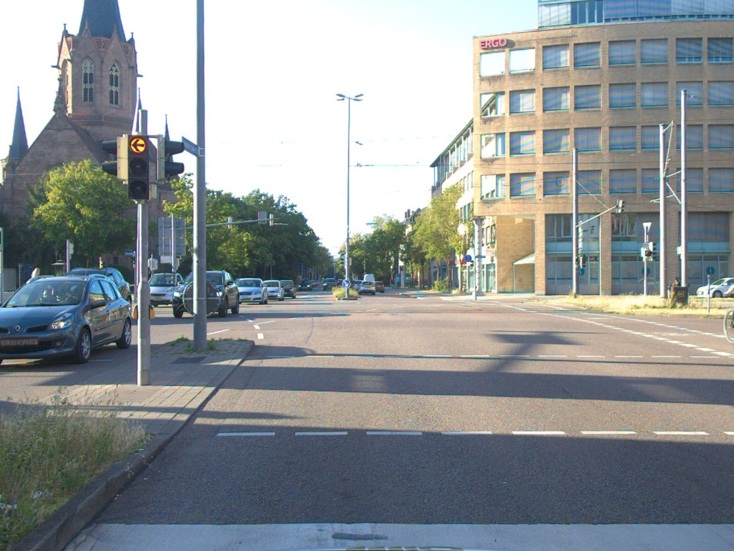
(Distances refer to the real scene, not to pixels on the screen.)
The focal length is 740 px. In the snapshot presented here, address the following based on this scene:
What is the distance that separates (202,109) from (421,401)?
760 centimetres

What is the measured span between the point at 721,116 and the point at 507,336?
55.3 m

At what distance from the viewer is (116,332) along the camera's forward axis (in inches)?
566

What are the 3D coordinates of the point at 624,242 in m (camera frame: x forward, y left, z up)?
(64.22, -22.27, 2.74)

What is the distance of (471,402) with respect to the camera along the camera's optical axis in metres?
8.66

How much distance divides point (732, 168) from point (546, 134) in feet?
51.9

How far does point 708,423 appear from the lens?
25.0 feet

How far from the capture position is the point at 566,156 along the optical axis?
212 ft

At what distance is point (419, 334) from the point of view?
17269mm

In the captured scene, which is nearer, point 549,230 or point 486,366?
point 486,366

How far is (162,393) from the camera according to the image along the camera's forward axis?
9.22m

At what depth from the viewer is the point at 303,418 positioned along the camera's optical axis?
25.5 ft

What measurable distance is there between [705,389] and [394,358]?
5.05 m

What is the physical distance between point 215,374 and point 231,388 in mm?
1286

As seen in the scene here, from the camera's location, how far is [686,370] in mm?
11585

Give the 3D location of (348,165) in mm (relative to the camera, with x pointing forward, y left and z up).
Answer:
(55593, 1407, 7908)

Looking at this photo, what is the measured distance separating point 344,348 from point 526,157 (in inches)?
2125

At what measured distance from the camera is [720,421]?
7.69 meters

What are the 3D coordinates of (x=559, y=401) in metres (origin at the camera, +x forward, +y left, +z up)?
(8.78, -2.29, -1.42)

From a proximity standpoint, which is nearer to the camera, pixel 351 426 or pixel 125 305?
pixel 351 426

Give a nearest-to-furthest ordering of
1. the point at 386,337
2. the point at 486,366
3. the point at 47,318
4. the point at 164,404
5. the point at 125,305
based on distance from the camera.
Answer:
the point at 164,404
the point at 486,366
the point at 47,318
the point at 125,305
the point at 386,337

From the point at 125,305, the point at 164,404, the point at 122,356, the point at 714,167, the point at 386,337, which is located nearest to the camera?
the point at 164,404

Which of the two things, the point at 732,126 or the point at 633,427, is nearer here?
the point at 633,427
